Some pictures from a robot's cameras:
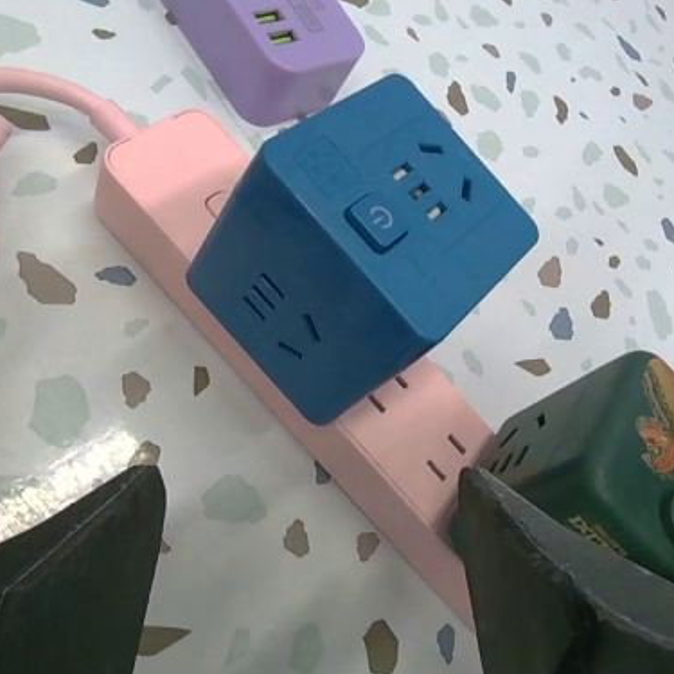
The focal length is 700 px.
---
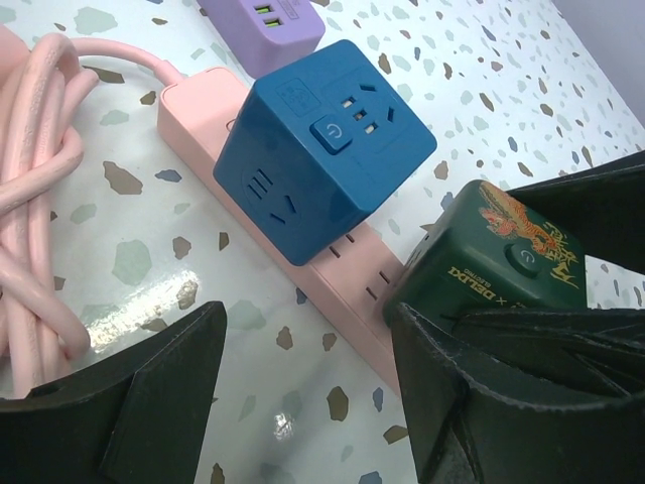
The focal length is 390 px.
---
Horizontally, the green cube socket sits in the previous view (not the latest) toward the right.
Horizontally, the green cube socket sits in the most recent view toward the right.
